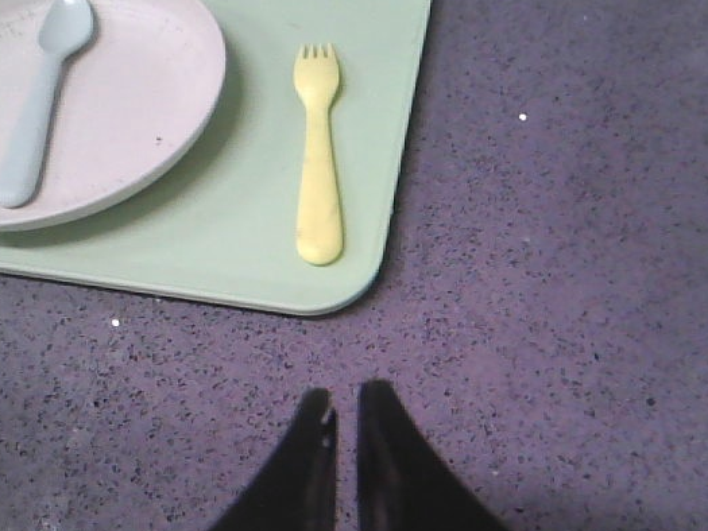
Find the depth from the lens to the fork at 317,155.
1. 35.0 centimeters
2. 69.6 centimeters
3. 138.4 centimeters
1
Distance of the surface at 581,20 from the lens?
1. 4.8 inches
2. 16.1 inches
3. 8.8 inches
2
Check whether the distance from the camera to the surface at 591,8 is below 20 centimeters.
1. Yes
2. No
2
